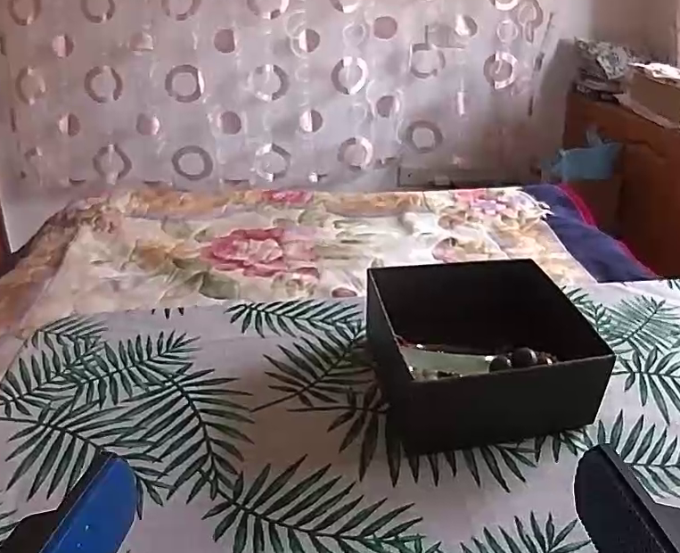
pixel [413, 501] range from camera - 269 mm
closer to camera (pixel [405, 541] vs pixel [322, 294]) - Pixel [405, 541]
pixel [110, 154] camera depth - 2023 mm
